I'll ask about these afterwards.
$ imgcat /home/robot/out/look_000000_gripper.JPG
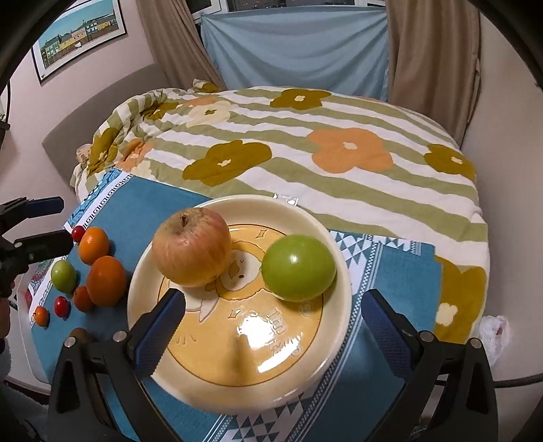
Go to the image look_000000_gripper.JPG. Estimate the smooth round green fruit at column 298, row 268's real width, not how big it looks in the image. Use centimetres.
5.3 centimeters
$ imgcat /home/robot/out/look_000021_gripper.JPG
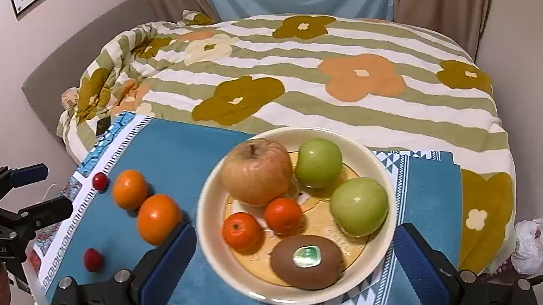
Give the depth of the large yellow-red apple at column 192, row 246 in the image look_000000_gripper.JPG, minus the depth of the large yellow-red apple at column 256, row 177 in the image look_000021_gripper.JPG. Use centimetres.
-6.6 centimeters
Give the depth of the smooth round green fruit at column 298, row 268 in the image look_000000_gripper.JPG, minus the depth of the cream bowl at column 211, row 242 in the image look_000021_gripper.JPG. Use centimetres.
-7.5 centimeters
